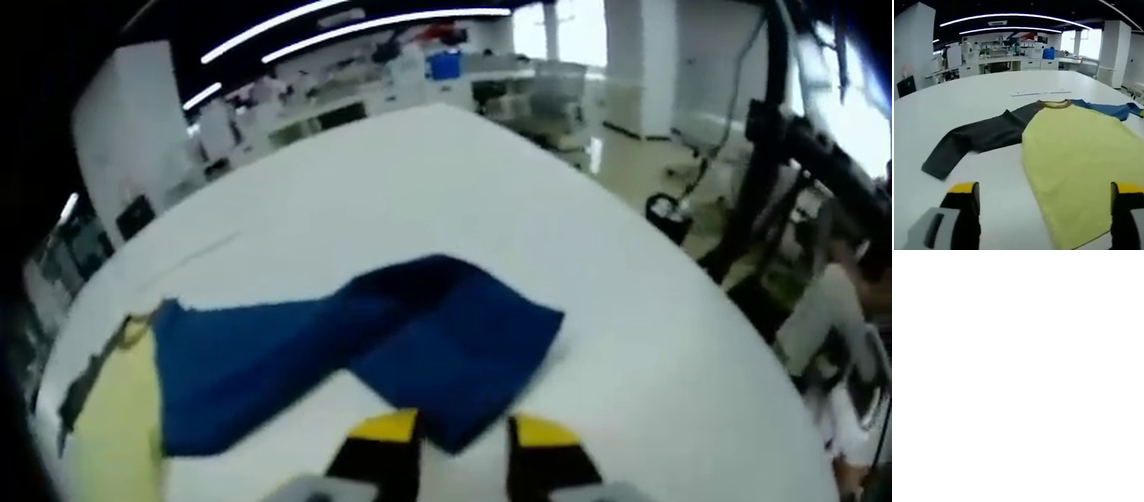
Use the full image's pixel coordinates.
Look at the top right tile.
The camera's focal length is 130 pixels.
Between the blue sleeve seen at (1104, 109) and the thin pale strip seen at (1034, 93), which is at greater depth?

The thin pale strip.

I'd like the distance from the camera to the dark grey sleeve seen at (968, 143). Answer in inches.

11.5 in.

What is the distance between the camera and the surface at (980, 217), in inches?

6.2 in.

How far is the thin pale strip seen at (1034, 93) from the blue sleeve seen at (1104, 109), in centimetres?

31.9 cm.

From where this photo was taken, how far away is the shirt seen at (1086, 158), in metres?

0.239 m.

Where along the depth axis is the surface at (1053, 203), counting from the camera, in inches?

6.7 in.

